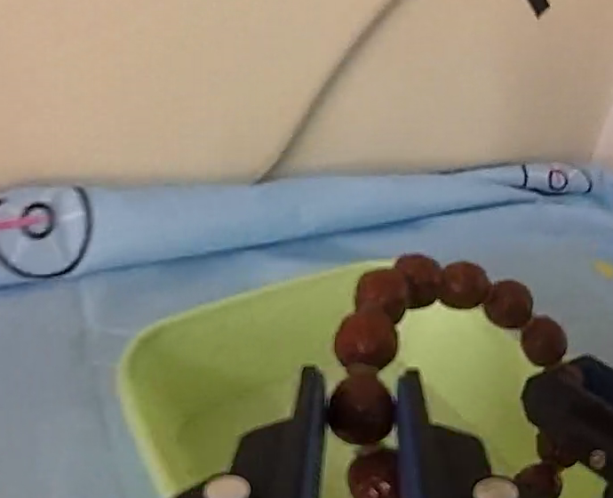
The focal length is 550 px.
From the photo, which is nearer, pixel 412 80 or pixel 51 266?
pixel 51 266

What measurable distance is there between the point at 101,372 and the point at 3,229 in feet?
0.357

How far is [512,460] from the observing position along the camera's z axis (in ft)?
0.741

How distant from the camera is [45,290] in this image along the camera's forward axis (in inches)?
12.12

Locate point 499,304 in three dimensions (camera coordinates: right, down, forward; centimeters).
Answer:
(5.7, 1.6, 15.4)

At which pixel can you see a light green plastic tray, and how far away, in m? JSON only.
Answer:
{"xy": [146, 383], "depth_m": 0.220}

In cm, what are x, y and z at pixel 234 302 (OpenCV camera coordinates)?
(-3.3, 2.5, 25.3)

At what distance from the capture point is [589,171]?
48.5 centimetres

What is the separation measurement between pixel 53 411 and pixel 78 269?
0.331 feet

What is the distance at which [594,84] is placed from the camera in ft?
1.574

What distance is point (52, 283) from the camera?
0.313 meters

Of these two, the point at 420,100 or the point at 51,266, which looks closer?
the point at 51,266

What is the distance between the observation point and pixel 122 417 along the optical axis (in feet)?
0.819

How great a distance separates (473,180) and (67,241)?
1.035ft

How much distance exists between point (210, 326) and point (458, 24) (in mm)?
292

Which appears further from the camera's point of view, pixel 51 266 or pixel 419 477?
pixel 51 266

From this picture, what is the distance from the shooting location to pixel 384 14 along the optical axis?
0.354 m

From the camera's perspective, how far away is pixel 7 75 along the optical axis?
275mm
